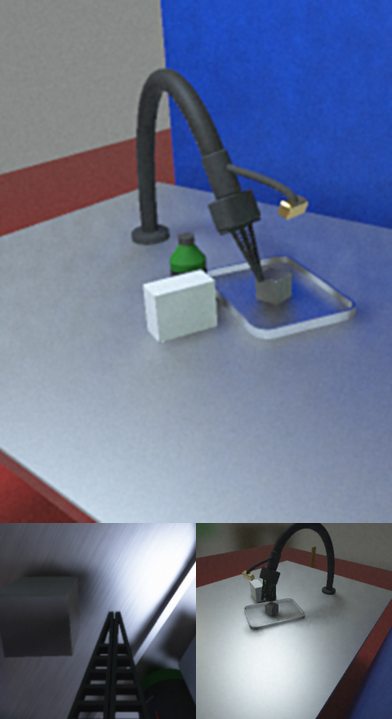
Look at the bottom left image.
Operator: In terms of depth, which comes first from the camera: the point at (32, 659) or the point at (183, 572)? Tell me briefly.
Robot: the point at (183, 572)
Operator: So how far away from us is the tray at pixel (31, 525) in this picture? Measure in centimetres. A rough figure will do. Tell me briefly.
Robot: 18 centimetres or so.
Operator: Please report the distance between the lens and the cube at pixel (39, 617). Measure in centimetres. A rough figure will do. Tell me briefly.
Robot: I'd say 16 centimetres.
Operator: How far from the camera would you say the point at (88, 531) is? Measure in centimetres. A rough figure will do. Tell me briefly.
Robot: It's about 18 centimetres away.
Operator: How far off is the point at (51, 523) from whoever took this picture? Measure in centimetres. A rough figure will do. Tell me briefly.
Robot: Roughly 18 centimetres.
